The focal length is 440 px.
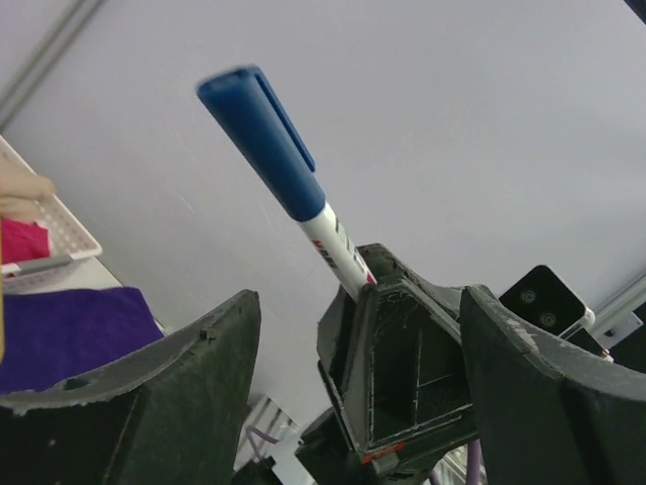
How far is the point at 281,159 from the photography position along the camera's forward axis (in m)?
0.098

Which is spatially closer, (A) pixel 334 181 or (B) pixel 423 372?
(B) pixel 423 372

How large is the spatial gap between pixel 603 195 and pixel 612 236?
0.072 metres

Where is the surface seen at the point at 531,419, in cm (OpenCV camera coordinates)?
(4.0, 3.4, 8.0)

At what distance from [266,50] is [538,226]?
0.555m

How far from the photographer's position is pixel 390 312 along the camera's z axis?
0.483 ft

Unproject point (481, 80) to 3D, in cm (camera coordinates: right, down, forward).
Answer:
(26.1, -26.6, 69.3)

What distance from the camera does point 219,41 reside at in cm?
77.7

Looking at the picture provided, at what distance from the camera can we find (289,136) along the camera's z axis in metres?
0.097

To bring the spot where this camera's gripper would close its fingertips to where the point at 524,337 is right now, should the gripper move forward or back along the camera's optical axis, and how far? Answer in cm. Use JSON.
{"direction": "back", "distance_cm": 5.6}

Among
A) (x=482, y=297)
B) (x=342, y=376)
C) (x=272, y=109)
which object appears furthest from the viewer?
(x=342, y=376)

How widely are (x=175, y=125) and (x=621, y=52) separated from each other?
762 mm

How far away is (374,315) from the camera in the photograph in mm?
145

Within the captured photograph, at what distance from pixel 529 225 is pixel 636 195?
177 mm

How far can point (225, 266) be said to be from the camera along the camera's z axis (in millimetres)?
839

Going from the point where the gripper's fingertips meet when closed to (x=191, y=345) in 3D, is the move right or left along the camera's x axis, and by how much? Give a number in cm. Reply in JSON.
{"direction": "left", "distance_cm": 4.1}

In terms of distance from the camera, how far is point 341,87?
74.3cm

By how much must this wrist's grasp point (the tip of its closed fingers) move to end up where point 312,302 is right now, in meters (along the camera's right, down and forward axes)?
(-0.030, 0.092, 0.668)

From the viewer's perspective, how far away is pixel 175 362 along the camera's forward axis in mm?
90

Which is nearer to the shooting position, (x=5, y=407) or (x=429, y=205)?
(x=5, y=407)

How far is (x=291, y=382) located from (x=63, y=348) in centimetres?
39.4

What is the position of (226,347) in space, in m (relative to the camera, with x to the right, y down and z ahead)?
(-0.024, 0.027, 0.115)

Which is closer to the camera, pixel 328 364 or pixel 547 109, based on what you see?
pixel 328 364

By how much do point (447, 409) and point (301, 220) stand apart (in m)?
0.121

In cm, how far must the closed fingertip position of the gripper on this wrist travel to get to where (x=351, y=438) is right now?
7.6

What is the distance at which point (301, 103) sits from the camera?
763 millimetres

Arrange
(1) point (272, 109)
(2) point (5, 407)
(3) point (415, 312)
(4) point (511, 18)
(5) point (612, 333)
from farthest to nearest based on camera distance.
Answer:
(5) point (612, 333) > (4) point (511, 18) > (3) point (415, 312) > (1) point (272, 109) > (2) point (5, 407)
